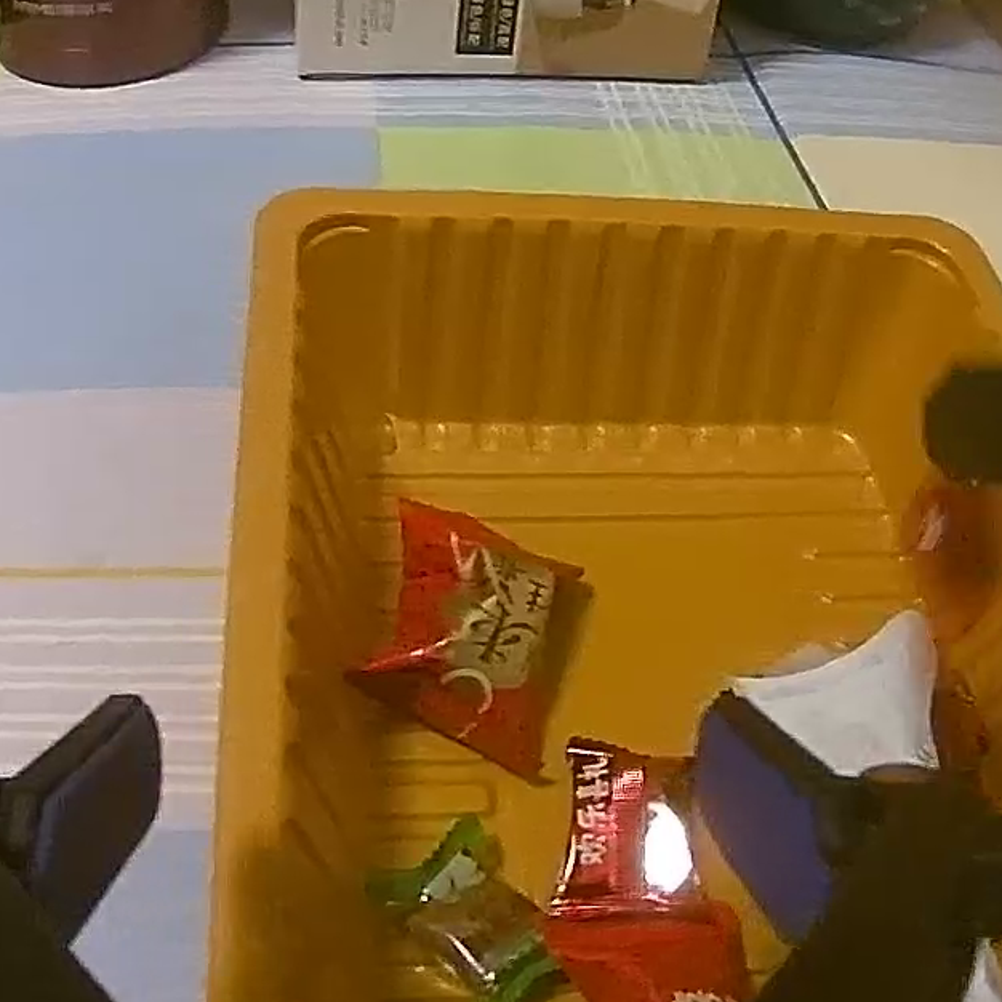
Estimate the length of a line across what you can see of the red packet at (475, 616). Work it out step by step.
True size ~ 5.0 cm
Endpoints: (442, 736), (499, 534)
Size in pixels = sqrt((499 - 442)**2 + (736 - 534)**2) = 210 px
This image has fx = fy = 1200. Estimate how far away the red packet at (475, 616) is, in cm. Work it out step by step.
Distance from the camera = focal length * true size / size in pixels = 1200 * 5.0 / 210 = 28.6 cm
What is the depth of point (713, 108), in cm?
49.3
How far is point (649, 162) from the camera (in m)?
0.460
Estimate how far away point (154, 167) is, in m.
0.440
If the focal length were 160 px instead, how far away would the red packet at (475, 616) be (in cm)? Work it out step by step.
Distance from the camera = focal length * true size / size in pixels = 160 * 5.0 / 210 = 3.8 cm
